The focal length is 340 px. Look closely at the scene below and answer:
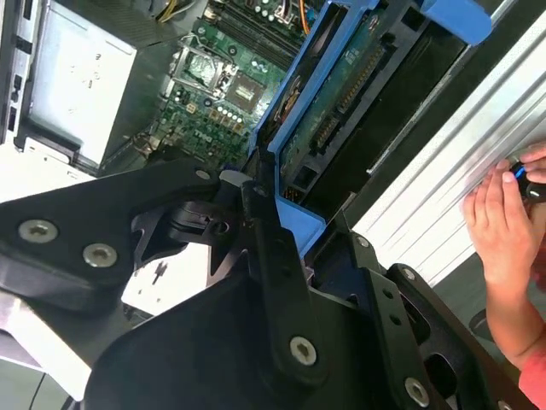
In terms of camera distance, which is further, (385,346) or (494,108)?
(494,108)

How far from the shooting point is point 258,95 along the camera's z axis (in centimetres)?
44.2

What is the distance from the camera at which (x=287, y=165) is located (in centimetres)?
13.7

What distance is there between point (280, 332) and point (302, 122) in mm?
96

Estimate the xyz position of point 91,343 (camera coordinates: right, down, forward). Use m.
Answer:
(-0.034, 0.027, 0.064)

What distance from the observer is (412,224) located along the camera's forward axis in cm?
54.6

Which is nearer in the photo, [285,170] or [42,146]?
[285,170]

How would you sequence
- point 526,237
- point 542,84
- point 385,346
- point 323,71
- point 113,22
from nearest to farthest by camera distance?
point 385,346
point 323,71
point 113,22
point 542,84
point 526,237

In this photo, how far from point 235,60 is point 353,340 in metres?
0.407

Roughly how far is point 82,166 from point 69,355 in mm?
341

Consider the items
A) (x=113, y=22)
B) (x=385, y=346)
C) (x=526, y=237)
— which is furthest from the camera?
(x=526, y=237)

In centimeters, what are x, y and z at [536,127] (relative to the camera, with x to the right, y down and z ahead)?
(35.6, -10.0, 44.9)

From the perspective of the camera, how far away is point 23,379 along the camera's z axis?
1203 millimetres

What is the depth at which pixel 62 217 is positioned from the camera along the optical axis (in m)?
0.072

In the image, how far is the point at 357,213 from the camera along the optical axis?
0.337 metres

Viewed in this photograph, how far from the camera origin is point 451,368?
0.309ft

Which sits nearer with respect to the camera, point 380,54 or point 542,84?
point 380,54

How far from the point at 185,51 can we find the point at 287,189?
0.342 m

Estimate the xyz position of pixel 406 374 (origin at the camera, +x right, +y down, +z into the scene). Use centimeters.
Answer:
(2.9, 3.8, 7.3)

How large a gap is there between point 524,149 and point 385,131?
18.50 inches

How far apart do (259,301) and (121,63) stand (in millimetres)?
297

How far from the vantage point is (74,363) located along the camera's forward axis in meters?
0.062

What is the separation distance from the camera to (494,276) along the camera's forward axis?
537mm
